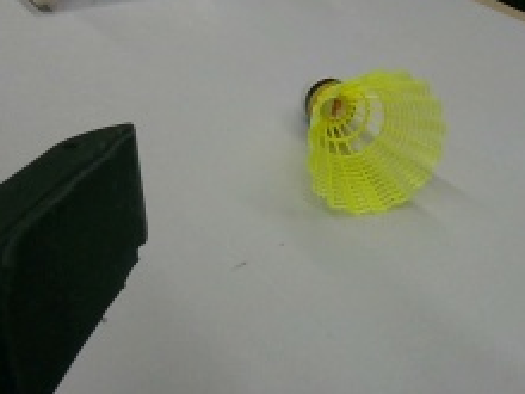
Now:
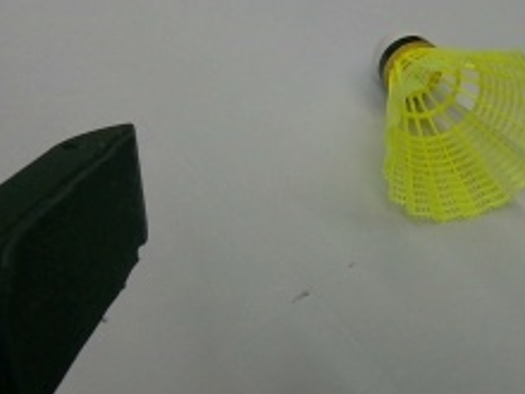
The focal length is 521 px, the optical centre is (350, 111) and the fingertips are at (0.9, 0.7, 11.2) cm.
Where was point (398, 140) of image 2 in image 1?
[320, 153]
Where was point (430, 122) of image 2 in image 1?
[347, 145]
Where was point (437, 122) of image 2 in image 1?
[353, 145]
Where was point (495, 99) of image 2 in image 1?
[395, 122]
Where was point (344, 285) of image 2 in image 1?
[276, 258]
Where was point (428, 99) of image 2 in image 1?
[345, 128]
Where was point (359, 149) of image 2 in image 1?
[288, 165]
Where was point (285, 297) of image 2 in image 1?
[227, 265]
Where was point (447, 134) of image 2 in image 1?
[360, 153]
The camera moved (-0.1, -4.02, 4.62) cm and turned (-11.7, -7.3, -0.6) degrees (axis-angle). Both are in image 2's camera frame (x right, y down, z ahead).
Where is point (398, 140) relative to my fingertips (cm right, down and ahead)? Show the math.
Match in image 1: (320, 153)
Lens distortion: small
With the camera's turn undone = (320, 153) rotated by (11.7, 7.3, 0.6) degrees = (387, 46)
Shift in y = 46 - 140 = -94 px
Pixels from centre = 46 - 111 = -65 px
Depth = (focal length · move down - pixels from centre · move ahead) / shift = (521 · (-4.02) - (-65) · 4.62) / (-94) = (-2094.42 - (-300.3)) / (-94) = -1794.12 / (-94) = 19.1 cm
Right of the camera = (x - centre x) · depth / focal length = (398 - 350) · 19.1 / 521 = 1.8 cm
Down from the camera = (y - centre y) · depth / focal length = (140 - 111) · 19.1 / 521 = 1.1 cm
From the fingertips = (right, down, depth) - fingertips = (1.8, 1.1, 19.1) - (0.9, 0.7, 11.2) = (0.9, 0.4, 7.9) cm
Would the fingertips close on that exact spot? no
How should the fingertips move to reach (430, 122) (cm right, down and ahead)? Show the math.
Match in image 1: (347, 145)
Lens distortion: small
With the camera's turn undone = (347, 145) rotated by (11.7, 7.3, 0.6) degrees = (414, 38)
Shift in y = 38 - 122 = -84 px
Pixels from centre = 38 - 111 = -73 px
Depth = (focal length · move down - pixels from centre · move ahead) / shift = (521 · (-4.02) - (-73) · 4.62) / (-84) = (-2094.42 - (-337.26)) / (-84) = -1757.16 / (-84) = 20.9 cm
Right of the camera = (x - centre x) · depth / focal length = (430 - 350) · 20.9 / 521 = 3.2 cm
Down from the camera = (y - centre y) · depth / focal length = (122 - 111) · 20.9 / 521 = 0.4 cm
From the fingertips = (right, down, depth) - fingertips = (3.2, 0.4, 20.9) - (0.9, 0.7, 11.2) = (2.3, -0.3, 9.7) cm
Would the fingertips close on that exact spot? no
